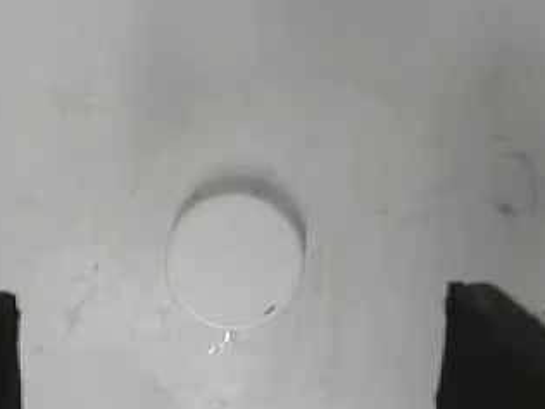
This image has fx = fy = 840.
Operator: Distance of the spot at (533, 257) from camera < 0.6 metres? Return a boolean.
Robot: True
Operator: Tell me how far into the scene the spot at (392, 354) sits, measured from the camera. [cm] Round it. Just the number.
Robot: 24
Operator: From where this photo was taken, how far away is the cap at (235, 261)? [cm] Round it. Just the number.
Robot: 23
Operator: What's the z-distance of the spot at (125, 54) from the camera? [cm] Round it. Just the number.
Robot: 23
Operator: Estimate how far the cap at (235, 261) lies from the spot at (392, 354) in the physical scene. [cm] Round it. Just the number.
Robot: 5
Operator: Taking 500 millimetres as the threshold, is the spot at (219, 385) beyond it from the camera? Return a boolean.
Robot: False
